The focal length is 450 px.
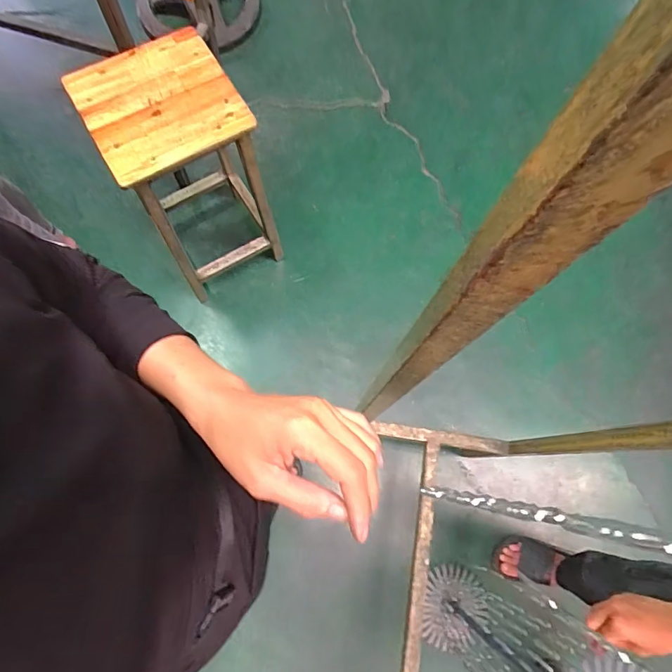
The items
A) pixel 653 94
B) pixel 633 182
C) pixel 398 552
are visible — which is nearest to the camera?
pixel 653 94

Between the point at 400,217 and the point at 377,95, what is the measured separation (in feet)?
1.85

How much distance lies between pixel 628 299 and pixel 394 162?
3.175 feet

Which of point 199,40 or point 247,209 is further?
point 247,209

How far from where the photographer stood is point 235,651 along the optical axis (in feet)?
4.30

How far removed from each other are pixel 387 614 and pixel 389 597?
0.04 meters

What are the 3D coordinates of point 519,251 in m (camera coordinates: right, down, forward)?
(0.071, -0.033, 0.175)

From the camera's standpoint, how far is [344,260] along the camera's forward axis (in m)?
1.59

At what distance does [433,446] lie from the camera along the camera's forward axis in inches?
41.80

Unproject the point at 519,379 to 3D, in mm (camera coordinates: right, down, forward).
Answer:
(610, 144, 1508)

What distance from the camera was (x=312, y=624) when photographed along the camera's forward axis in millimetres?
1344

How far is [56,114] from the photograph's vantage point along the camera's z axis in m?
1.58

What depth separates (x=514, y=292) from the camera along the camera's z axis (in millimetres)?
212

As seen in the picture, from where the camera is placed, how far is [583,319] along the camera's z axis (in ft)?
5.16

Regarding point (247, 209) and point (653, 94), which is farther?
point (247, 209)

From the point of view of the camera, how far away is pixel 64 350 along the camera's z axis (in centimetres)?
24.0

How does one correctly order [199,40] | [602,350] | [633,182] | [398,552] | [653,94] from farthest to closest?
[602,350]
[398,552]
[199,40]
[633,182]
[653,94]

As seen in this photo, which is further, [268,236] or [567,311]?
[567,311]

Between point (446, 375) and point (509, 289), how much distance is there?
1.23 metres

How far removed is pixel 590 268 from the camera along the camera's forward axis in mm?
1580

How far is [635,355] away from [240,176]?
144.0 cm

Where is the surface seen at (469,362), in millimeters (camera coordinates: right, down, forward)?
(406, 80, 1377)

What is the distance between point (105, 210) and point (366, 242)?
38.59 inches
